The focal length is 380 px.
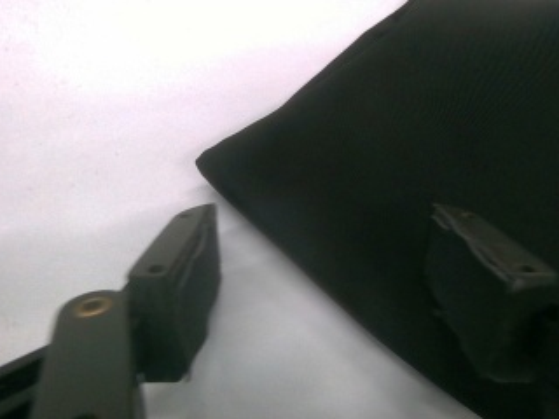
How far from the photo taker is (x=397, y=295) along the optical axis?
90 millimetres

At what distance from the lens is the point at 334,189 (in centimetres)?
10.2

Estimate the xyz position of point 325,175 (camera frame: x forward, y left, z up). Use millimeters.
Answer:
(104, -13, 9)

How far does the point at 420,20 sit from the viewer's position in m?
0.159

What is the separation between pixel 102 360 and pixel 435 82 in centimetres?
13.3

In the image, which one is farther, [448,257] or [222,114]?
[222,114]

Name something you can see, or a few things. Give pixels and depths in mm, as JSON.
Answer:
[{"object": "fine ribbed weave", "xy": [476, 112], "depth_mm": 130}]

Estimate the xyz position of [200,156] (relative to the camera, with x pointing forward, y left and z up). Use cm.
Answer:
(12.3, 2.5, 1.7)

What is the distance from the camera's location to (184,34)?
0.146 meters

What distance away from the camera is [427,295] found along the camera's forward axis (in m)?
0.090

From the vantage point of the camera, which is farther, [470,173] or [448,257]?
[470,173]

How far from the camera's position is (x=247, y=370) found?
0.316 ft

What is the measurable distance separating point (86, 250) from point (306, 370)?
0.068m

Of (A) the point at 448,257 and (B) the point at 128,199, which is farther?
(B) the point at 128,199

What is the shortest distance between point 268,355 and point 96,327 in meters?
0.050

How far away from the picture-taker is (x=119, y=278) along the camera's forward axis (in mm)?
104

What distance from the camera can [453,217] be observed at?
0.086 metres

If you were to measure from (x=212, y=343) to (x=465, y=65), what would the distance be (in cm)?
13.3
